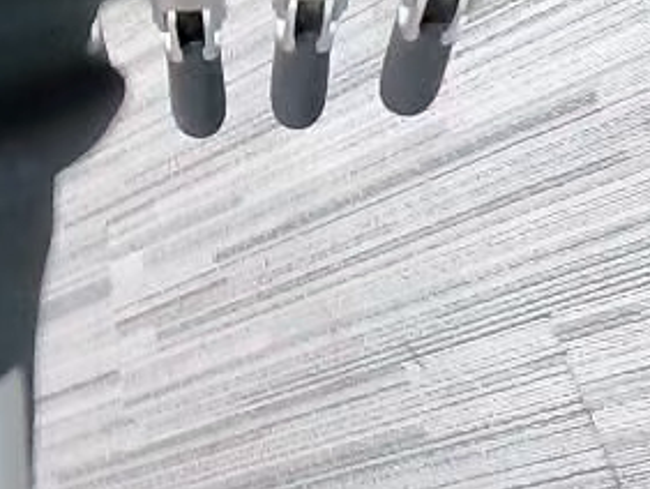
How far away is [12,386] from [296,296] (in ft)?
2.236

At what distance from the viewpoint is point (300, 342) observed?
2.396ft

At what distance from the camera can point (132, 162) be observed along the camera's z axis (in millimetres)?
948

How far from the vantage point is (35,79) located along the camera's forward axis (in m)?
0.061

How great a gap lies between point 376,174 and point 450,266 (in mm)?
134

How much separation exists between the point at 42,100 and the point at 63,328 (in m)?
0.866

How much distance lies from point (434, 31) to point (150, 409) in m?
0.673

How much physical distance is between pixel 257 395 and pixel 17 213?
2.217ft

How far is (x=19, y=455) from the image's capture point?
0.082m

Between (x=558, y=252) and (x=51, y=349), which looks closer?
(x=558, y=252)

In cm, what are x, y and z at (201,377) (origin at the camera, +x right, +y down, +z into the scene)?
(-12.8, 14.0, 75.6)

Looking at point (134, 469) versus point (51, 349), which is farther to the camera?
point (51, 349)

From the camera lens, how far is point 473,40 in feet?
2.675

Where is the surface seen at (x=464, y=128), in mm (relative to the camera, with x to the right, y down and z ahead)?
(129, -111, 773)

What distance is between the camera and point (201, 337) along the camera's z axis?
0.778 metres

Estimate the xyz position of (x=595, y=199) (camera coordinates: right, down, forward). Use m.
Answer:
(0.223, -0.035, 0.696)

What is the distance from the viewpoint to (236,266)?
80.2 cm

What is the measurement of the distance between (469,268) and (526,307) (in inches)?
2.42

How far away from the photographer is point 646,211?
678mm

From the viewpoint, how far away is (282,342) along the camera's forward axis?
738 mm
